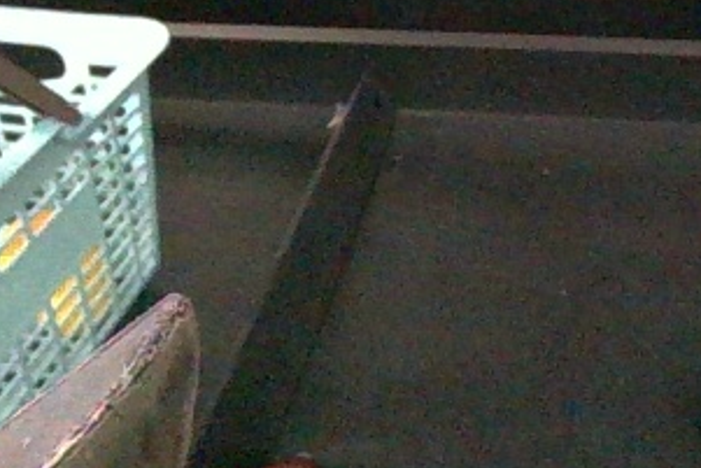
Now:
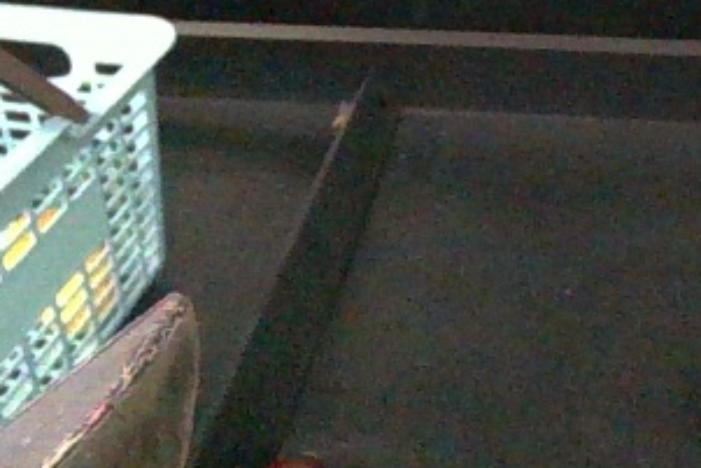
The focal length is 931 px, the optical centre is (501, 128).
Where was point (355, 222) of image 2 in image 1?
[350, 223]
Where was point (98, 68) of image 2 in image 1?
[92, 70]
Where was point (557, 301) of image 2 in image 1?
[553, 302]
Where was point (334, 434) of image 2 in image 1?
[329, 436]
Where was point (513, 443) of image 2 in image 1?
[508, 444]
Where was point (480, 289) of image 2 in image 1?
[476, 290]
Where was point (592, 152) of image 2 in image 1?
[588, 152]
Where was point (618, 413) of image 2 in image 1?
[613, 413]
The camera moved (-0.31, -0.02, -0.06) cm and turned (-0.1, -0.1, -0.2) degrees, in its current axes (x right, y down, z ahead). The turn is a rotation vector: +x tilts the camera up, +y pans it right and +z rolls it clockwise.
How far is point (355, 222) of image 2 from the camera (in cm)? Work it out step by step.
In image 1: (350, 223)
Lens distortion: small
Without the rotation = (350, 223) rotated by (0.1, 0.1, 0.2) degrees = (351, 221)
Disparity in x = 351 − 355 = -4 px, too small to triangulate
Estimated depth ≈ 73.1 cm
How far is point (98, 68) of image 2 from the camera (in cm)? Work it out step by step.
In image 1: (92, 70)
Lens distortion: small
Without the rotation = (92, 70) rotated by (0.1, 0.1, 0.2) degrees = (94, 67)
Disparity in x = 94 − 98 = -4 px, too small to triangulate
Estimated depth ≈ 60.6 cm
